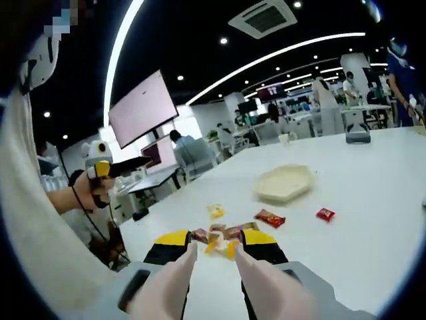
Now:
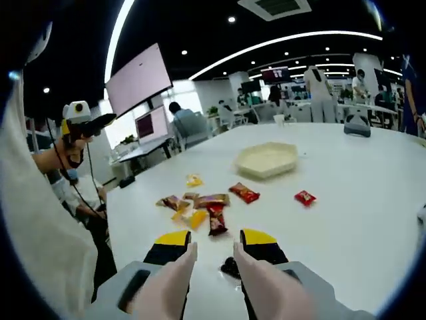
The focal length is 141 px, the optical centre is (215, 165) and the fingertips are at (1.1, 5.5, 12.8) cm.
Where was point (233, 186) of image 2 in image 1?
[259, 213]
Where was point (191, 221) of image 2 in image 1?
[226, 253]
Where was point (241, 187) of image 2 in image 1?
[267, 214]
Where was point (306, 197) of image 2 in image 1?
[327, 213]
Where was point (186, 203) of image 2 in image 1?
[215, 234]
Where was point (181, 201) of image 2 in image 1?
[209, 233]
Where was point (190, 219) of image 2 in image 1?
[225, 251]
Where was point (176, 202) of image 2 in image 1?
[205, 235]
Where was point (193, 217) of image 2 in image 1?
[228, 249]
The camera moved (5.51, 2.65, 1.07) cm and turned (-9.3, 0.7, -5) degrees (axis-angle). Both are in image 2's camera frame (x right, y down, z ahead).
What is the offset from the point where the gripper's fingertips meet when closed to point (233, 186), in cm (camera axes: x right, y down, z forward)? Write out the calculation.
Match in image 1: (259, 213)
Lens distortion: too large to triangulate
Depth by eye ≈ 35.2 cm
Right of the camera ≈ 4.6 cm
Down from the camera ≈ 5.4 cm
Offset = (right, down, depth) - fingertips = (4.6, 5.4, 35.2) - (1.1, 5.5, 12.8) = (3.5, -0.1, 22.4) cm
Between the fingers? no
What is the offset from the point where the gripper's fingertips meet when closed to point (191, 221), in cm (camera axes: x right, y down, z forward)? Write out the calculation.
Match in image 1: (226, 253)
Lens distortion: too large to triangulate
Depth by eye ≈ 26.2 cm
Right of the camera ≈ -4.8 cm
Down from the camera ≈ 11.2 cm
Offset = (right, down, depth) - fingertips = (-4.8, 11.2, 26.2) - (1.1, 5.5, 12.8) = (-5.9, 5.7, 13.4) cm
Between the fingers? no
